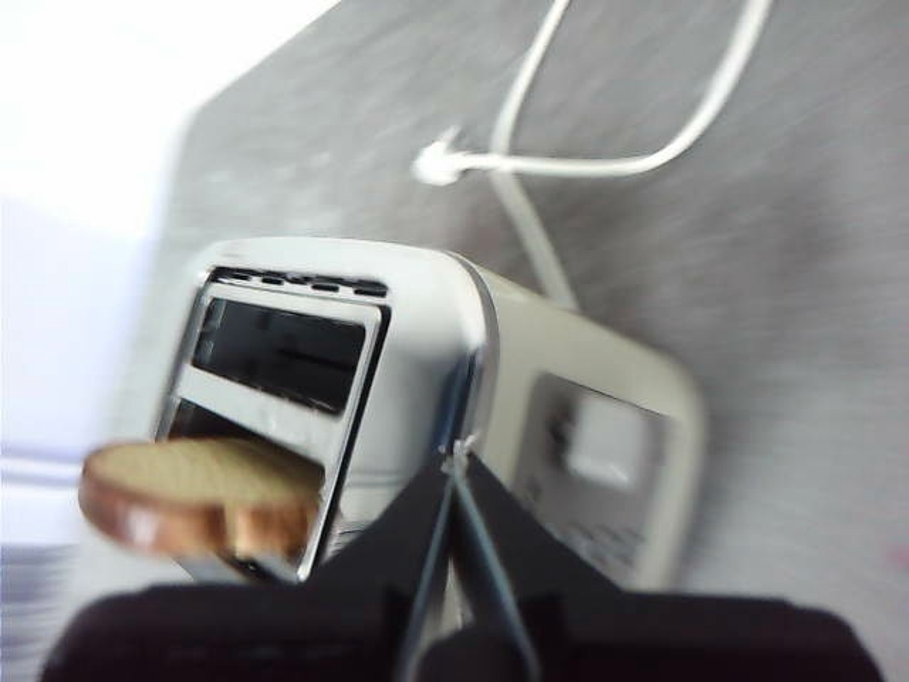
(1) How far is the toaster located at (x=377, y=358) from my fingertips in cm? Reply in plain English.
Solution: The Euclidean distance from the gripper fingertips to the toaster located at (x=377, y=358) is 10.4 centimeters.
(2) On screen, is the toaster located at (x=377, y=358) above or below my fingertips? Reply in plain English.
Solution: In the camera image, the toaster located at (x=377, y=358) is above the fingertips.
